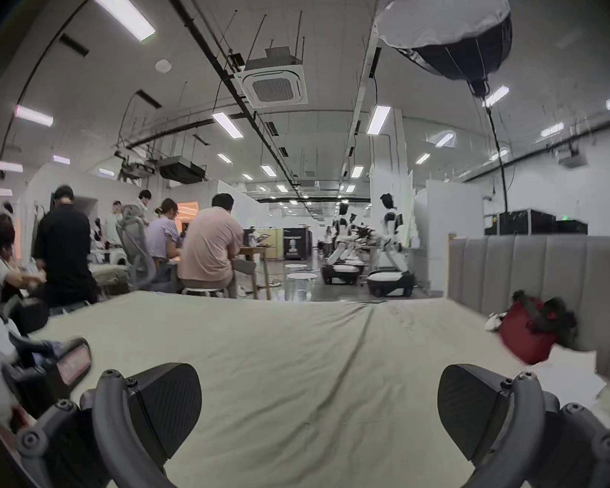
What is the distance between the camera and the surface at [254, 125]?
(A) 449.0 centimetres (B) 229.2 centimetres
(A) 449.0 centimetres
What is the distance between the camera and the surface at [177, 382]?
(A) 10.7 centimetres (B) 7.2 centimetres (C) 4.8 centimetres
(B) 7.2 centimetres
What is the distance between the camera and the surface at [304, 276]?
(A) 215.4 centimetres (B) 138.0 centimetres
(A) 215.4 centimetres
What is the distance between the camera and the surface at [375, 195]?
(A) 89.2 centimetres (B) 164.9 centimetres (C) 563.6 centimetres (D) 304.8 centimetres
(C) 563.6 centimetres
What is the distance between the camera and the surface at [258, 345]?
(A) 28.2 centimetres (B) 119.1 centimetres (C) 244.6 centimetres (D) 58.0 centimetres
(D) 58.0 centimetres
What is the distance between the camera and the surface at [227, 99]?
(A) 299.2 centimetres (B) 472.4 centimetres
(B) 472.4 centimetres
